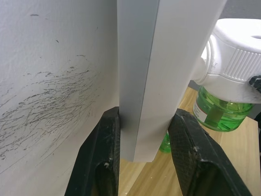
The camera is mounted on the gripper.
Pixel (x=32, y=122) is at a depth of 0.08 metres.
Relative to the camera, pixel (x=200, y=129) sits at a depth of 0.07 metres.
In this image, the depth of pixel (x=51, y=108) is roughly 0.09 metres.
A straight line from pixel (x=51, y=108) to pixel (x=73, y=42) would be 0.04 metres long.
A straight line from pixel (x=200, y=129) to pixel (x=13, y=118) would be 0.08 metres long.
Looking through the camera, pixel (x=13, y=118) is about 0.07 metres away.
